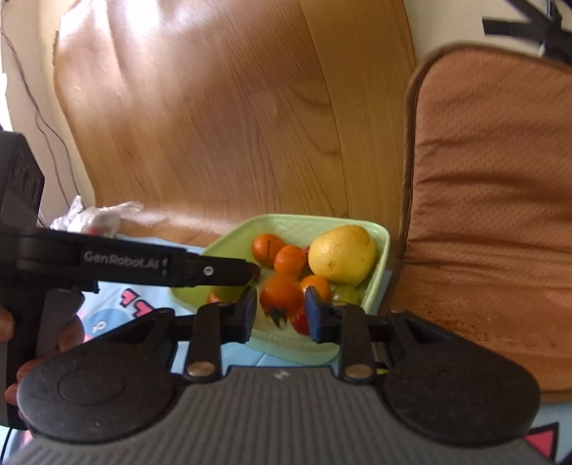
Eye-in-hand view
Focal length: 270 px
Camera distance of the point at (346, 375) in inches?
2.1
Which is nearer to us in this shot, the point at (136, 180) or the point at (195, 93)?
point at (195, 93)
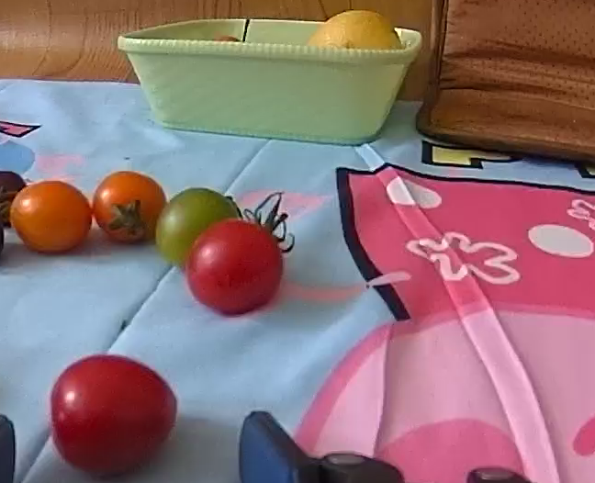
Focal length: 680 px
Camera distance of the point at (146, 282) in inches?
9.2
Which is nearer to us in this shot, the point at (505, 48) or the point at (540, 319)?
point at (540, 319)
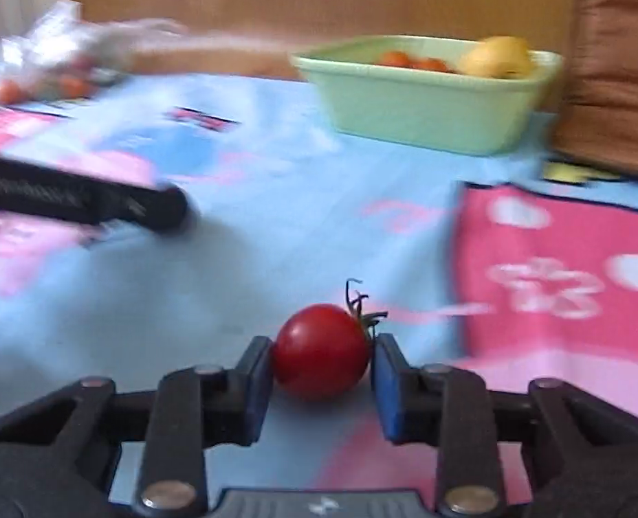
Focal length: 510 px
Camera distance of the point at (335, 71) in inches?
12.4
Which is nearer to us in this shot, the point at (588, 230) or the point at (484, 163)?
point at (588, 230)
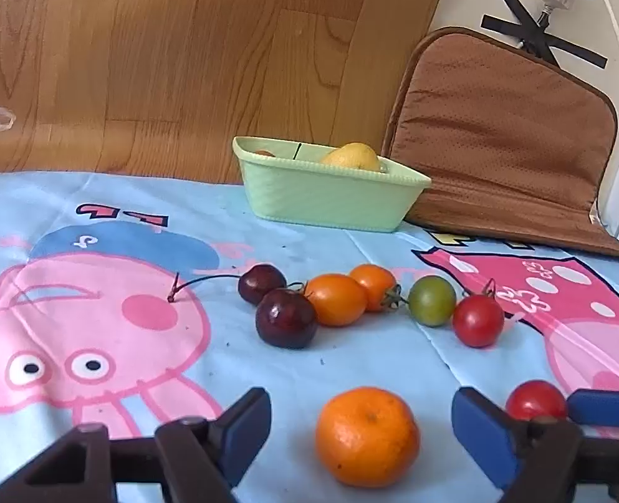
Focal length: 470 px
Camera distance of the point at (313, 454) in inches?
6.4
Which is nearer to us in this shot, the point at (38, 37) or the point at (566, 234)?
point at (38, 37)
